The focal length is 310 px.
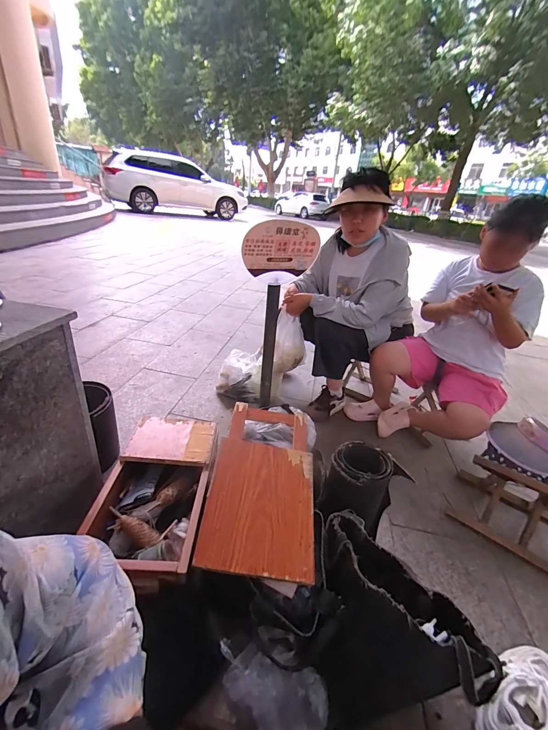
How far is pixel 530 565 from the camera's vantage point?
83.9cm

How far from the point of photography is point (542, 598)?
0.771 m

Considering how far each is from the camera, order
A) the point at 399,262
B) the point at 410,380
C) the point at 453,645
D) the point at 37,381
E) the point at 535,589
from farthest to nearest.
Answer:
the point at 410,380
the point at 399,262
the point at 535,589
the point at 37,381
the point at 453,645

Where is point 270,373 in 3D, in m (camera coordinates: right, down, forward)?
(-0.013, 0.030, 1.036)

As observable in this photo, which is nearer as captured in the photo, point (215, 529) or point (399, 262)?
point (215, 529)

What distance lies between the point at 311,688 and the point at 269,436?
0.463 meters

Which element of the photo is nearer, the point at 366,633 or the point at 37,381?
the point at 366,633

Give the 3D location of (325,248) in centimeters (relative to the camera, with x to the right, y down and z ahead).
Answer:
(20.2, -45.5, 122.5)

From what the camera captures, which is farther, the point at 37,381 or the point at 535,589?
the point at 535,589

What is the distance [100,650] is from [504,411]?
1803 millimetres

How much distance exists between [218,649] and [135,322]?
172.8cm

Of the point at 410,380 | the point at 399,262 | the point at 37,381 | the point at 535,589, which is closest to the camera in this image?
the point at 37,381

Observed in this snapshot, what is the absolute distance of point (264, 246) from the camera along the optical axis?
805 millimetres

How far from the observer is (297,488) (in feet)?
2.269

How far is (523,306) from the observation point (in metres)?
1.009

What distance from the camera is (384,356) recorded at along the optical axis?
110.9 cm

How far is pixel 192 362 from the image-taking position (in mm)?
1581

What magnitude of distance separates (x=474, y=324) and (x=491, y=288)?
211mm

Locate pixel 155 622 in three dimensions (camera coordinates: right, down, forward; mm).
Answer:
(-221, 480, 585)

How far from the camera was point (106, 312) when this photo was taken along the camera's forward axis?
2089mm

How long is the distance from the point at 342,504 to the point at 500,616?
1.463 ft

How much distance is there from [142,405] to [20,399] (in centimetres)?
66.8

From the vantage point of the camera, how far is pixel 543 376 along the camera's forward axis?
5.838 feet
